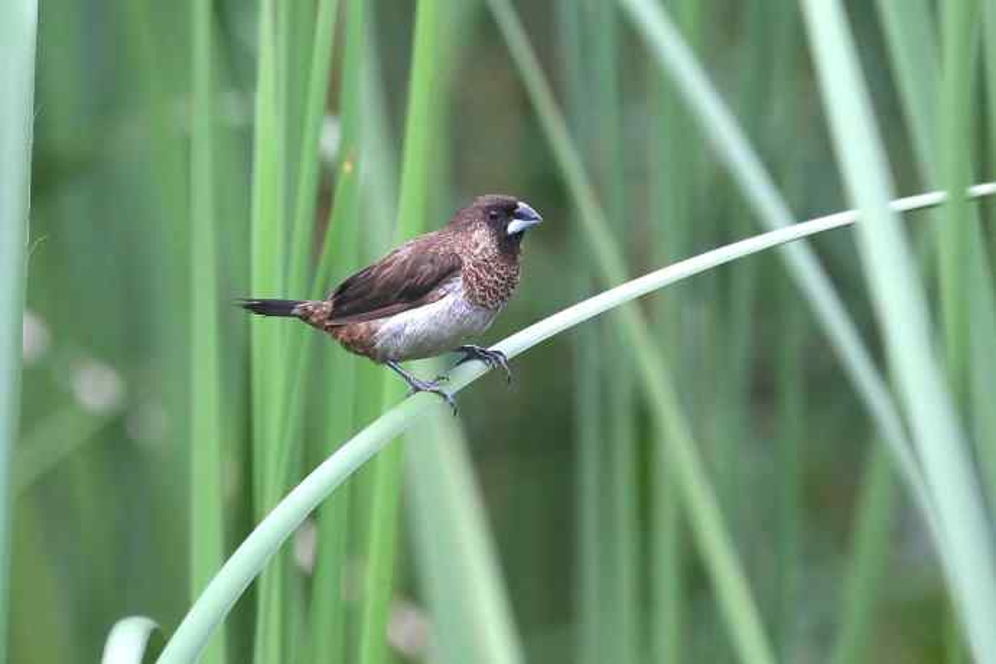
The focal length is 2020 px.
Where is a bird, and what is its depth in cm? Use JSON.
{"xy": [426, 292], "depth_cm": 66.7}
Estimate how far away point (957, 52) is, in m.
0.519
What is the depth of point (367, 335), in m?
0.635
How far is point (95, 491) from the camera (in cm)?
92.3
